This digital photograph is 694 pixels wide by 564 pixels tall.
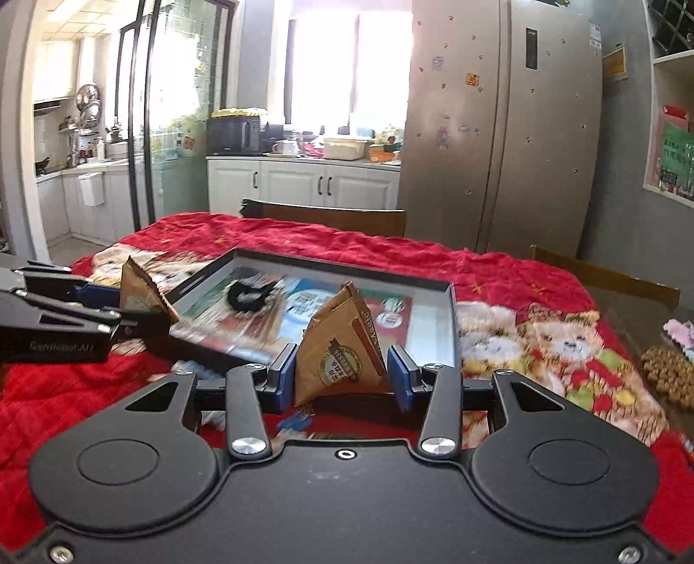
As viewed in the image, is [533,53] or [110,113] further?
[110,113]

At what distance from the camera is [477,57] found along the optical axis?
3.476 ft

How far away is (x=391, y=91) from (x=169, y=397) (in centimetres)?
226.8

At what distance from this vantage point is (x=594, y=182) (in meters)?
1.141

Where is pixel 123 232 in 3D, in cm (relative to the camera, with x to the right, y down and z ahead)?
(-186.7, -34.1, 225.9)

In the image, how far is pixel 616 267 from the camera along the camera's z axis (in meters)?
0.963

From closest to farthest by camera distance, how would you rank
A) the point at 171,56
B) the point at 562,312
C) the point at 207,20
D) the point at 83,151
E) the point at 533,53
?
the point at 562,312 → the point at 533,53 → the point at 171,56 → the point at 207,20 → the point at 83,151

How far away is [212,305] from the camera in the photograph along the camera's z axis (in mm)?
379

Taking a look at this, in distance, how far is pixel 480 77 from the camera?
1.095 metres

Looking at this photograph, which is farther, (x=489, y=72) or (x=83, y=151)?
(x=83, y=151)

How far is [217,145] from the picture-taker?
6.591 feet

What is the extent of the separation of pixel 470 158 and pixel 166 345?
1330 mm

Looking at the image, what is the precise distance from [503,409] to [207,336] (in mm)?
321

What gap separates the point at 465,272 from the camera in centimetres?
52.8

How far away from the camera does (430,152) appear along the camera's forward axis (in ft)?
4.247

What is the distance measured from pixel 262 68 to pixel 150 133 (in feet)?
3.247

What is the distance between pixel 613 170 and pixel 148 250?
1655 mm

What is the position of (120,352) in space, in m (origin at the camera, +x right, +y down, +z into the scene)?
(-0.246, 0.088, 0.285)

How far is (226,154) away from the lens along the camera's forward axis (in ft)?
6.564

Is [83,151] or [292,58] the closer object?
[292,58]

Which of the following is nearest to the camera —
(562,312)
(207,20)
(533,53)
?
(562,312)

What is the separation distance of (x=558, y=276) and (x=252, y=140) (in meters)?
1.895

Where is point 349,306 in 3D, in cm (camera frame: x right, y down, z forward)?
(0.2, 1.3, 12.5)
